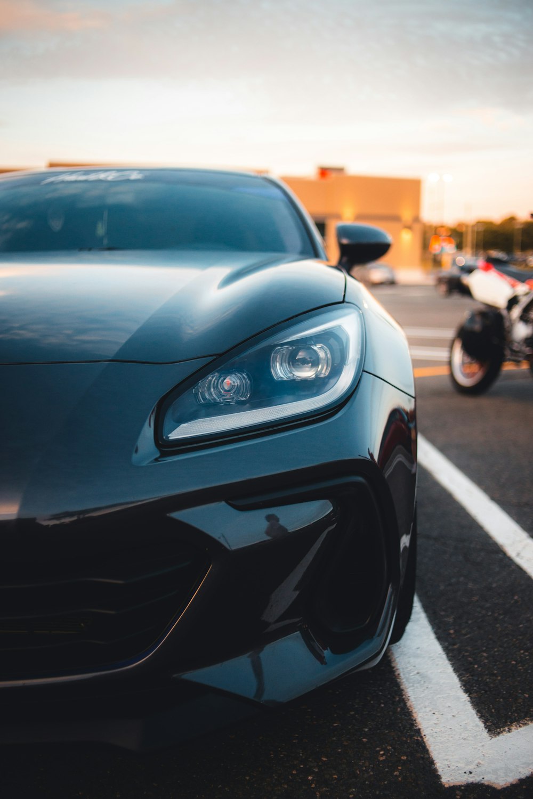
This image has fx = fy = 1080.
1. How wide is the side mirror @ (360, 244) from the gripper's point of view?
0.20m
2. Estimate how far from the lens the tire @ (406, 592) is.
3.13m
